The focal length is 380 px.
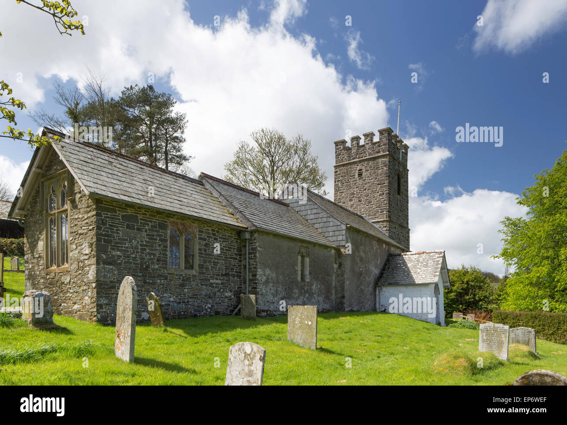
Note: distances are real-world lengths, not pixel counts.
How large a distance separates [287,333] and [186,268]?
14.7 feet

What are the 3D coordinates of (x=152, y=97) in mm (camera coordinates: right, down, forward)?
(-10807, -9559, 31573)

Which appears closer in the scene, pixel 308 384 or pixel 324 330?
pixel 308 384

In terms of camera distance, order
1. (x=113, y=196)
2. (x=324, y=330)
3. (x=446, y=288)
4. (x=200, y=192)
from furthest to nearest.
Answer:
(x=446, y=288) → (x=200, y=192) → (x=324, y=330) → (x=113, y=196)

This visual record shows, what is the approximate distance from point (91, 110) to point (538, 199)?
31777mm

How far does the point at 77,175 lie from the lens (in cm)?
1136

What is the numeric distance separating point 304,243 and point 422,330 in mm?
6937

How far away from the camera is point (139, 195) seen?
12810 mm

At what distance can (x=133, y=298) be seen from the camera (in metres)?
7.64

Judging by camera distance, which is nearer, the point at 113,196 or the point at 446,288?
the point at 113,196

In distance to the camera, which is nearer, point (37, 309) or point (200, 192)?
point (37, 309)

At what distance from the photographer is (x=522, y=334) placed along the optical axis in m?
14.7

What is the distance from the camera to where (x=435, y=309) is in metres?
23.7

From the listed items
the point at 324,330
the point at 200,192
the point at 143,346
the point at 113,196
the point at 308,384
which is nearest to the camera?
the point at 308,384

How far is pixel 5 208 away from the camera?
27.2m

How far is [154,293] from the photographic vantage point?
12.2 meters

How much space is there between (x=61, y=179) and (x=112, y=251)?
385cm

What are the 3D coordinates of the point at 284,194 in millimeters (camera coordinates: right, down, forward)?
(62, -1197, 25719)

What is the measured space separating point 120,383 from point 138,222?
6907 mm

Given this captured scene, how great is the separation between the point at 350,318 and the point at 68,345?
12513 millimetres

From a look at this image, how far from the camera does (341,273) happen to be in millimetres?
21705

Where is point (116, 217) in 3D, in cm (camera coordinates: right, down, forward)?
(-511, 15, 1168)
